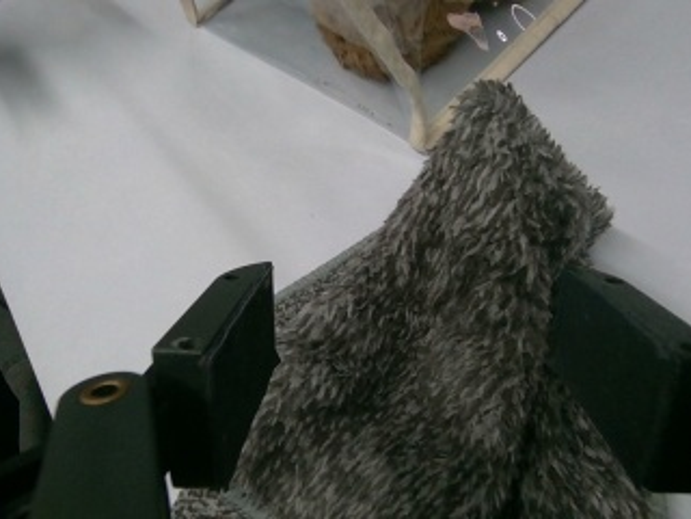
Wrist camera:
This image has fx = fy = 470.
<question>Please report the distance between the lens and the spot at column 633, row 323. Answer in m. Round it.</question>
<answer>Roughly 0.07 m from the viewpoint.</answer>
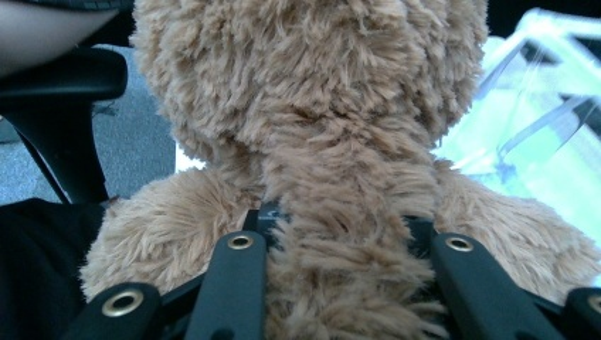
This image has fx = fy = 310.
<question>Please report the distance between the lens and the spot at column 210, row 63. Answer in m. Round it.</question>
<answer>Roughly 0.08 m from the viewpoint.</answer>
